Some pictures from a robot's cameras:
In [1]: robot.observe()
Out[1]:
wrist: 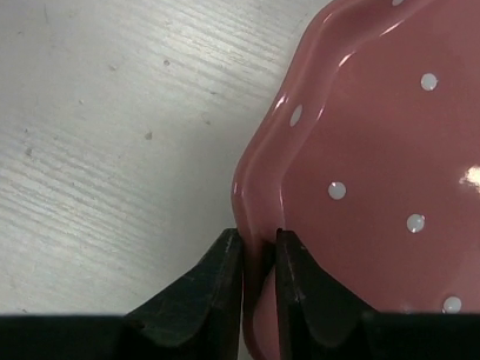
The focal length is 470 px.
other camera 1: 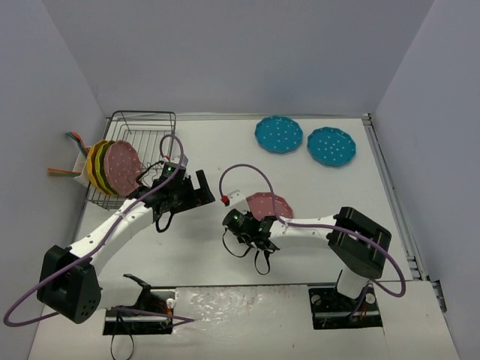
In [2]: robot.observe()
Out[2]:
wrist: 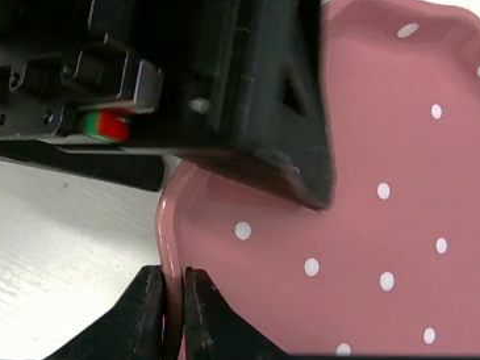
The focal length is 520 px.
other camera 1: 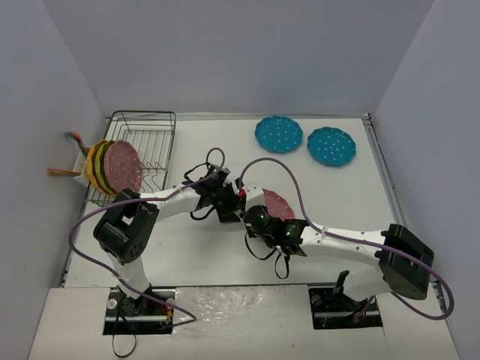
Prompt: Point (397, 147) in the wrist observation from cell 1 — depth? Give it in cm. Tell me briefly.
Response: Approximately 15.2 centimetres.

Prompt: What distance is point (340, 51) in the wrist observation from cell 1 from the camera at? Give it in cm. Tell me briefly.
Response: Around 14.9 centimetres.

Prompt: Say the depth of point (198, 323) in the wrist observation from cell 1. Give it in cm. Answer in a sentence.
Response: I'd say 7.5 centimetres.

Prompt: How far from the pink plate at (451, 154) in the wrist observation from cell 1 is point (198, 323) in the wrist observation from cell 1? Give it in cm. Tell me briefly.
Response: Roughly 11.4 centimetres.

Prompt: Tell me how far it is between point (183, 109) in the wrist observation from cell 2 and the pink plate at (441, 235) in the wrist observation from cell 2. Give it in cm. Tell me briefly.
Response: Roughly 14.7 centimetres.

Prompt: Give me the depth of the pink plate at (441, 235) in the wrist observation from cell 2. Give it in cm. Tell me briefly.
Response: Maybe 21.5 centimetres.

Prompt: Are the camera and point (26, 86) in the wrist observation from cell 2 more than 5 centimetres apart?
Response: yes

